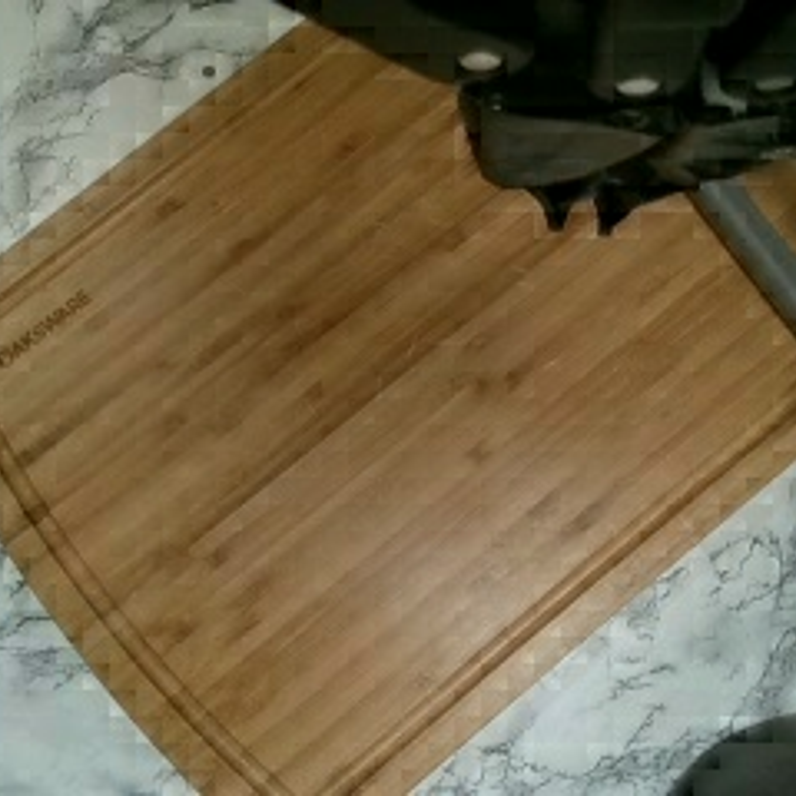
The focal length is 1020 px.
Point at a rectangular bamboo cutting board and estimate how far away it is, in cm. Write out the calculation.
Location: (383, 432)
Opposite edges: (156, 137), (562, 654)
Size in pixels = √((562 − 156)² + (654 − 137)²) = 657 px
Actual size ≈ 28.8 cm
Distance = focal length × actual size / size in pixels = 1020 × 28.8 / 657 = 44.7 cm
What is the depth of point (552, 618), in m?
0.430
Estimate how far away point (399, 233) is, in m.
0.458
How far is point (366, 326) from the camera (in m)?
0.452
